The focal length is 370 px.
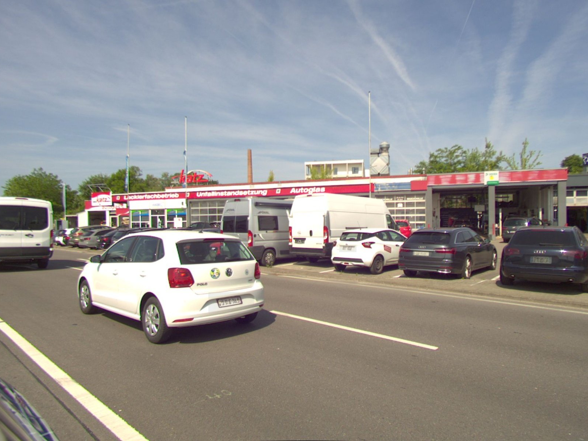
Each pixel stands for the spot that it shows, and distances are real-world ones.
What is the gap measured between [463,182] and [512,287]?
21.7 meters

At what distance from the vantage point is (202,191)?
37.1 m

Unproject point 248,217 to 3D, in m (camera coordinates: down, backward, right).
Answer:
(-0.11, -14.07, -1.74)

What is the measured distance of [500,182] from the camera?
2724 cm

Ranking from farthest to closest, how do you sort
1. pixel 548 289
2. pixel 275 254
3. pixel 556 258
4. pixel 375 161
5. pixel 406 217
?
pixel 375 161
pixel 406 217
pixel 548 289
pixel 556 258
pixel 275 254

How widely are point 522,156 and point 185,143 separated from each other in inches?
1549

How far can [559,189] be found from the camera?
85.0ft

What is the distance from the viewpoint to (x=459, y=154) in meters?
45.9

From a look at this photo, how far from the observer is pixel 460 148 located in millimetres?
46994

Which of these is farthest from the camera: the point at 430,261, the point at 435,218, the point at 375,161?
the point at 375,161

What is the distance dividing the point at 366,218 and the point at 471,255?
18.0ft

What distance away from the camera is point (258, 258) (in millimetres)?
4639

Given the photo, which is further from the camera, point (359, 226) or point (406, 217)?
point (406, 217)

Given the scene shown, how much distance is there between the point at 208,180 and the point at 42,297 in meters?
37.1

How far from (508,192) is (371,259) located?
35427mm

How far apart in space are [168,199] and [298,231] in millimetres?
27839

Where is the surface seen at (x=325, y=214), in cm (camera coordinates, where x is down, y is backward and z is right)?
(-20, -1352, 115)

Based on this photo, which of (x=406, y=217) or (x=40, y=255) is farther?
(x=406, y=217)

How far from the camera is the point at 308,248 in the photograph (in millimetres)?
14055

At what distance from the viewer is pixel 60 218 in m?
12.9

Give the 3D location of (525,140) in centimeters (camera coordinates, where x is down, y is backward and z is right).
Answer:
(-963, -4469, 2888)

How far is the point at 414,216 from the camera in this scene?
97.9ft

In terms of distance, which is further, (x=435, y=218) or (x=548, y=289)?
(x=435, y=218)
